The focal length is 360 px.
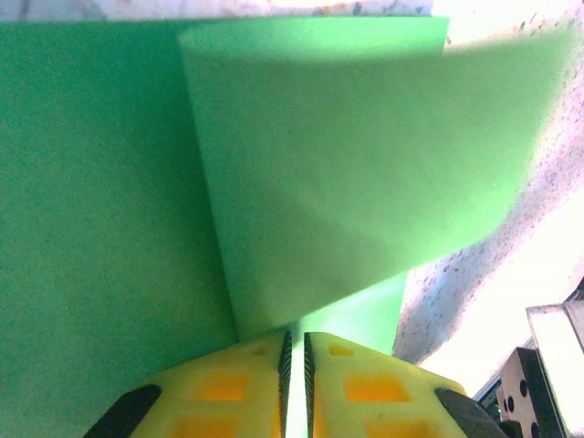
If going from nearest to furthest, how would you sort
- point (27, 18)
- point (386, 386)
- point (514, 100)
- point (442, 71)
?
point (27, 18) < point (386, 386) < point (442, 71) < point (514, 100)

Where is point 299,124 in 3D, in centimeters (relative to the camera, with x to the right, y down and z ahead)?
(0.2, -2.0, 7.4)

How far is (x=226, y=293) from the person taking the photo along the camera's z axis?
0.272ft

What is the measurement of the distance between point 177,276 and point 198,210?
1.5cm

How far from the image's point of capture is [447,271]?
149 mm

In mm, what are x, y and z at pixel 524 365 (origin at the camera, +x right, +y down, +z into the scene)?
(95, 60, 144)

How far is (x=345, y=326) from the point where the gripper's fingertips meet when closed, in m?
0.029

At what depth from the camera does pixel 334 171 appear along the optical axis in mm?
88

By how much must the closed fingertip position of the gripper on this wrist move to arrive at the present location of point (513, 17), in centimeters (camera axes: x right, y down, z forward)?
(5.8, -8.8, 0.2)

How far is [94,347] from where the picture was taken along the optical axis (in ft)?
0.218

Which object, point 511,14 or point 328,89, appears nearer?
point 328,89

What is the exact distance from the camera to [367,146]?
0.090 m

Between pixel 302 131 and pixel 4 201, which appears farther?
pixel 302 131

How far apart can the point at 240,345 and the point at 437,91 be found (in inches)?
3.09

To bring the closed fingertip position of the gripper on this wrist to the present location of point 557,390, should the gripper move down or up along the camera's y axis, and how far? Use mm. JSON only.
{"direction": "down", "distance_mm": 32}

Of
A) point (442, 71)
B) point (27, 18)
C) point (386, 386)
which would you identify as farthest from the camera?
point (442, 71)

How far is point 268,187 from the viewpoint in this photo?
78 mm

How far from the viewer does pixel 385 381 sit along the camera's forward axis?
0.218ft

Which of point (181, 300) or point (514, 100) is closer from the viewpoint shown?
point (181, 300)

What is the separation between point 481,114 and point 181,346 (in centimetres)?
10.7

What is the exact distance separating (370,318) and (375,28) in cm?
9.3

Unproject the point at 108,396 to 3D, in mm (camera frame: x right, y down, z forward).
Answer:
(-37, 36, 70)

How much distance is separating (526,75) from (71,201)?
13.4cm

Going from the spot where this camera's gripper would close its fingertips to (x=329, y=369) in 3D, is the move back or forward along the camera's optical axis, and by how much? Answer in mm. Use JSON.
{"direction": "back", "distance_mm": 24}

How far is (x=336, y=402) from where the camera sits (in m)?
0.059

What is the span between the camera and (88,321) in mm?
64

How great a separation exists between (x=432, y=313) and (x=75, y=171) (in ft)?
0.501
